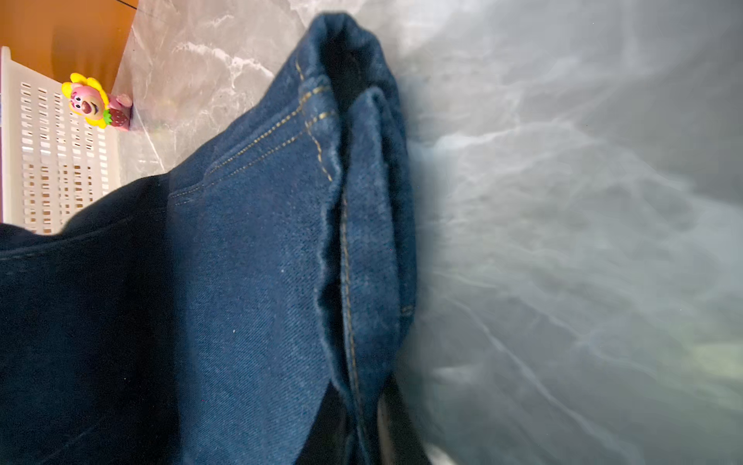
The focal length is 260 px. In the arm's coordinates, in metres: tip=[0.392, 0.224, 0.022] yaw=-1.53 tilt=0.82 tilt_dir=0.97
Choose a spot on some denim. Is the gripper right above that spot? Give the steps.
Denim: pixel (220, 293)
Where the gripper would land: (373, 364)
Error right in the image ~ -0.092 m
Error up in the image ~ 0.015 m
Image right, in the arm's axes = (cos(yaw), sin(yaw)) = (cos(-1.53), sin(-1.53)) = (0.041, -0.999)
Image up, in the arm's axes = (-sin(yaw), cos(yaw)) = (0.999, 0.041)
Move = error right * image right + error up * image up = -0.092 * (0.041, -0.999) + 0.015 * (0.999, 0.041) = (0.011, 0.093) m
New position = tip + move = (0.392, 0.224) + (0.011, 0.093) = (0.403, 0.317) m
Length of the move = sqrt(0.011**2 + 0.093**2) = 0.094 m
Lined up (within 0.02 m)? 0.094 >= 0.02, so no
